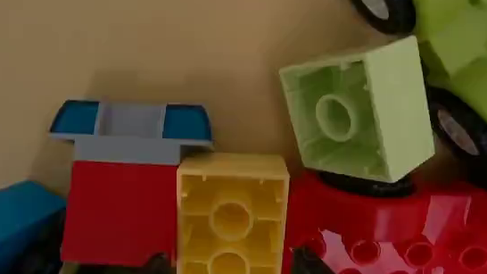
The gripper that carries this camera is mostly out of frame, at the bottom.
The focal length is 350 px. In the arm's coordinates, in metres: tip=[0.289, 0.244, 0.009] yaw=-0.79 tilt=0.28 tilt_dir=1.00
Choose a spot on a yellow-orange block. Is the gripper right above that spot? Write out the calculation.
Yellow-orange block: at (232, 213)
Going straight down, the gripper lands at: (233, 255)
Offset right in the image ≈ -0.001 m
Offset up in the image ≈ 0.011 m
Image right, in the arm's axes = (cos(yaw), sin(yaw)) = (cos(-0.79), sin(-0.79)) = (0.704, -0.710)
Image up, in the arm's axes = (-sin(yaw), cos(yaw)) = (0.710, 0.704)
Move = offset right × image right + offset up × image up = -0.001 × (0.704, -0.710) + 0.011 × (0.710, 0.704) = (0.007, 0.008) m
Goal = tip + move = (0.289, 0.244) + (0.007, 0.008) = (0.296, 0.252) m
Length of the move = √(0.007² + 0.008²) = 0.011 m
Lined up (within 0.02 m)? 0.011 < 0.02, so yes
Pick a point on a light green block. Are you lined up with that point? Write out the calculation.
Light green block: at (361, 112)
Going straight down, the gripper lands at: (233, 255)
Offset right in the image ≈ 0.032 m
Offset up in the image ≈ 0.043 m
Image right, in the arm's axes = (cos(yaw), sin(yaw)) = (cos(-0.79), sin(-0.79)) = (0.704, -0.710)
Image up, in the arm's axes = (-sin(yaw), cos(yaw)) = (0.710, 0.704)
Move = offset right × image right + offset up × image up = 0.032 × (0.704, -0.710) + 0.043 × (0.710, 0.704) = (0.053, 0.008) m
Goal = tip + move = (0.289, 0.244) + (0.053, 0.008) = (0.342, 0.252) m
Length of the move = √(0.053² + 0.008²) = 0.054 m
Lined up (within 0.02 m)? 0.054 ≥ 0.02, so no
